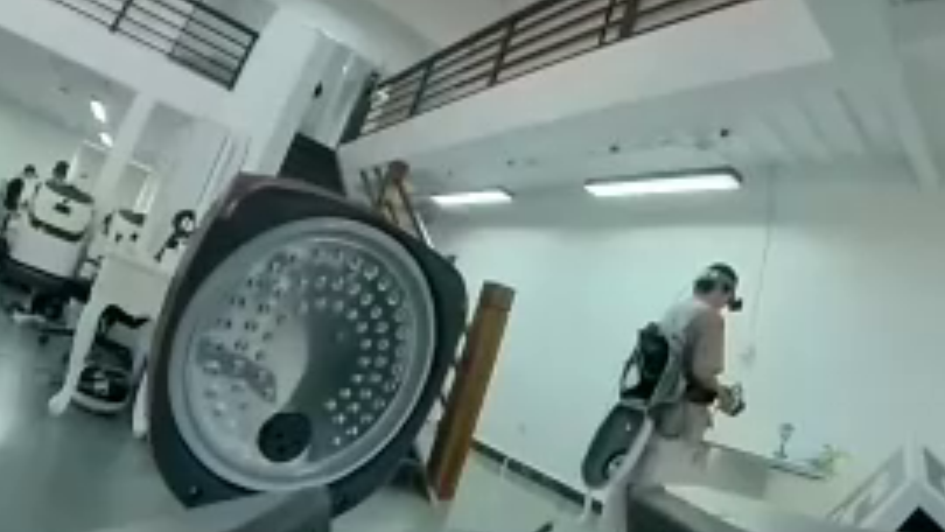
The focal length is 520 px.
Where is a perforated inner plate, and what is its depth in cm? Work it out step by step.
Position in the image: (302, 351)
Opposite edges: (200, 459), (405, 253)
Size in the image = √((405 − 200)² + (459 − 253)²) = 291 px
True size ≈ 22.6 cm
Depth = focal length × true size ÷ size in the image = 520 × 22.6 ÷ 291 = 40.4 cm
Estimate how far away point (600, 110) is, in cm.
293.7
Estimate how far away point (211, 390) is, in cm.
34.4
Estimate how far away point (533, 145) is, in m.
3.88
